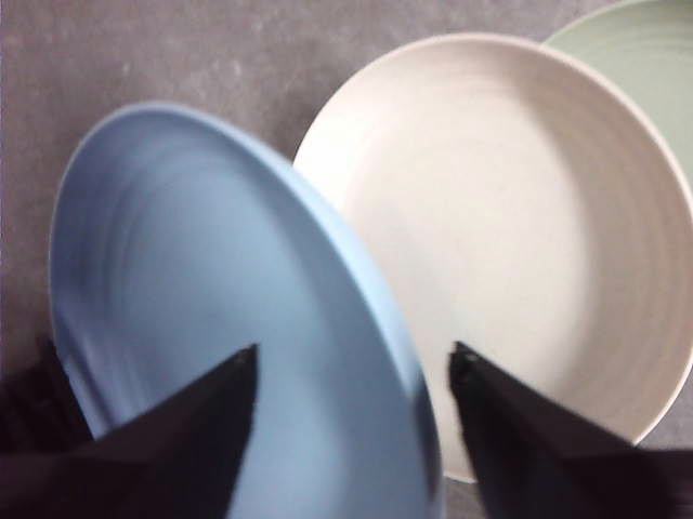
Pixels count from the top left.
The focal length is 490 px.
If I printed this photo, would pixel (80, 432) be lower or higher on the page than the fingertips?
lower
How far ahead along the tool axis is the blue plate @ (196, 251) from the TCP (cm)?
5
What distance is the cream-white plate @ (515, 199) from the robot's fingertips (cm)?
12
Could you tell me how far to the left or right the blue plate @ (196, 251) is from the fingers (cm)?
6 to the left
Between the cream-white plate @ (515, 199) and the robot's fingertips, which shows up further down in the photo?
the robot's fingertips
